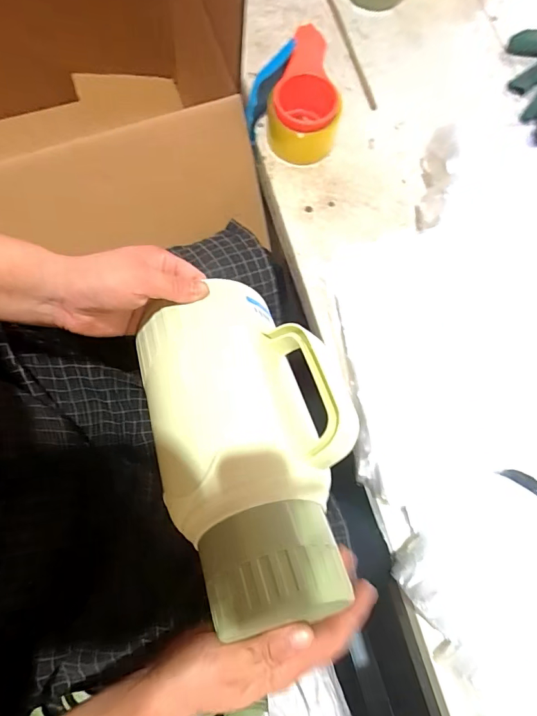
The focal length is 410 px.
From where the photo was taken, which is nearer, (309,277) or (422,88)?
(309,277)

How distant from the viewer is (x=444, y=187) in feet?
1.728

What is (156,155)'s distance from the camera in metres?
0.545

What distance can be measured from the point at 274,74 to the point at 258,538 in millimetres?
561

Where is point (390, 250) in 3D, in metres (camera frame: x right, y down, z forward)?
(0.147, -0.124, 0.543)

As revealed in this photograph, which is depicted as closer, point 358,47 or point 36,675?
point 36,675

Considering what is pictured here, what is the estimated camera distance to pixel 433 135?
0.603 metres

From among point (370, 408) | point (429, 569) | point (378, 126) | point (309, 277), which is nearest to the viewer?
point (429, 569)

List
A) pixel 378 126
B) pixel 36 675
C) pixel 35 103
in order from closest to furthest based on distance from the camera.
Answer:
pixel 36 675, pixel 378 126, pixel 35 103

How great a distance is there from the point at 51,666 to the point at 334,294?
1.590 feet

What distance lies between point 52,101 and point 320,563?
109.6 cm

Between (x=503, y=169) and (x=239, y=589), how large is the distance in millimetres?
569

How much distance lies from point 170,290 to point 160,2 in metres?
0.781

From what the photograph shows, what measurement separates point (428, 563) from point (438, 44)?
718 millimetres

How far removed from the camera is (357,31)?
2.248ft

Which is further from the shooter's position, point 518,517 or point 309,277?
point 309,277

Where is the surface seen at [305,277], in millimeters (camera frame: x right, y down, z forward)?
(44, -94, 546)

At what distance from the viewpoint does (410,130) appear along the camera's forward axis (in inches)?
24.60

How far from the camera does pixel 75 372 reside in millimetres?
453

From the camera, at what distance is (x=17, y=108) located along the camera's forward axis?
3.050 ft

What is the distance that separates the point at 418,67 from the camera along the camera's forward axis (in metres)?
0.661

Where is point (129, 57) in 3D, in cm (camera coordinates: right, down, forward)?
(-29.0, -60.1, 91.4)

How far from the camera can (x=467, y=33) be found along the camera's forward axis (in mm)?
706
